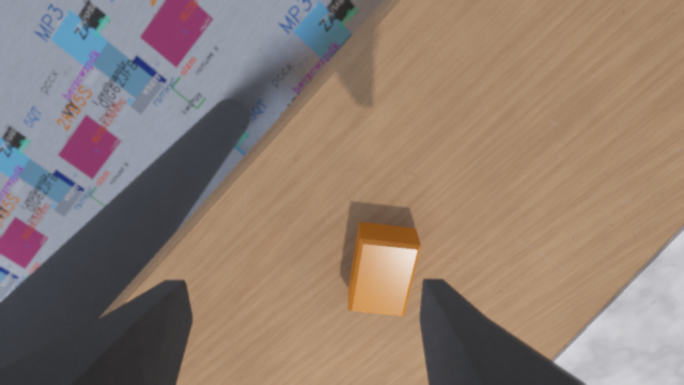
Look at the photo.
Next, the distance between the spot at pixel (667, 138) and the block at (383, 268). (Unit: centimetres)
My estimate is 11.5 cm.
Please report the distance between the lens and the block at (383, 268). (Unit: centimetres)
That's 16.7 cm.
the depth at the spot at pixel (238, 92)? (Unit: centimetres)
That's 101.2 cm.
